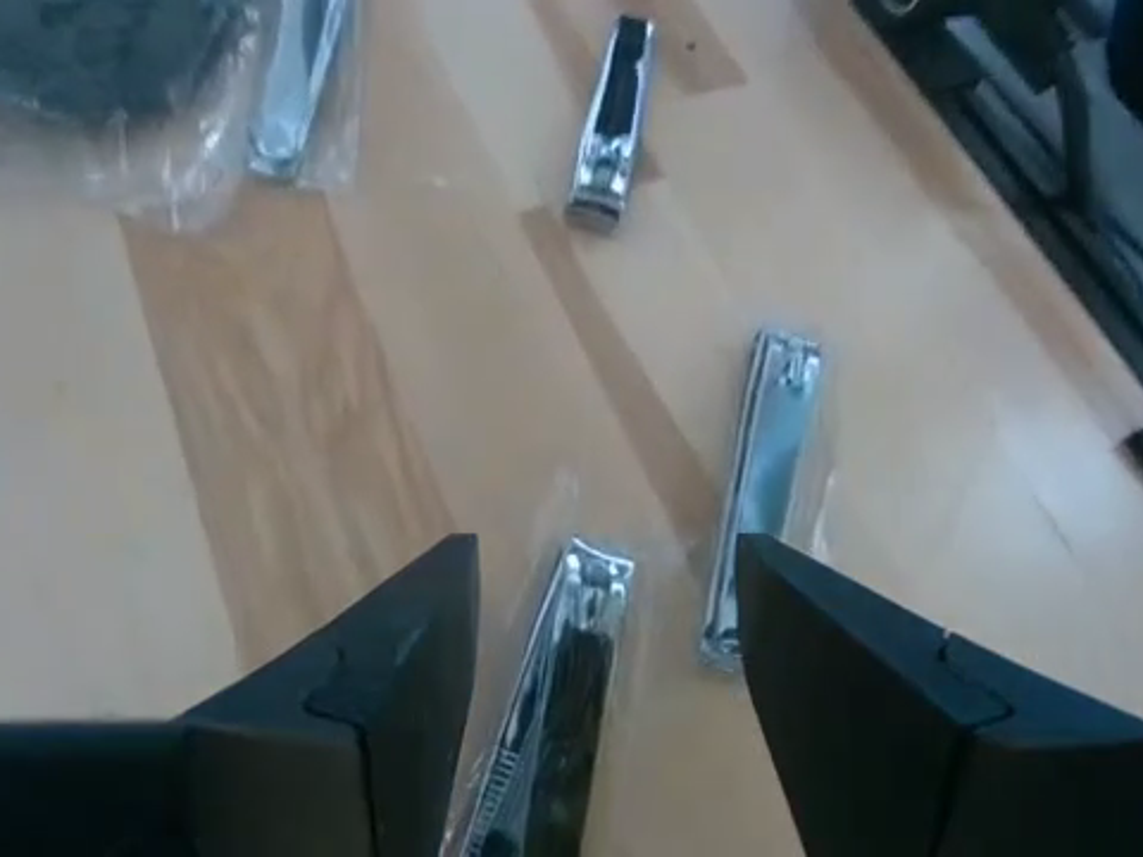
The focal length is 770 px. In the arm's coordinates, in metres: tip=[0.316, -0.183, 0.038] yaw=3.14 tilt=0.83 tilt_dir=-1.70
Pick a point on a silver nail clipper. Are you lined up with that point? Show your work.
Silver nail clipper: pixel (534, 786)
Where the gripper would land if lowered straight down: (572, 636)
Error right in the image ≈ -0.007 m
Error up in the image ≈ -0.026 m
Image right, in the arm's axes = (cos(yaw), sin(yaw)) = (cos(3.14), sin(3.14)) = (-1.000, 0.002)
Image up, in the arm's axes = (-sin(yaw), cos(yaw)) = (-0.002, -1.000)
Move = error right × image right + error up × image up = -0.007 × (-1.000, 0.002) + (-0.026) × (-0.002, -1.000) = (0.007, 0.026) m
Goal = tip + move = (0.316, -0.183) + (0.007, 0.026) = (0.323, -0.157) m
Length of the move = √(0.007² + 0.026²) = 0.027 m
Lined up (within 0.02 m)? 0.027 ≥ 0.02, so no
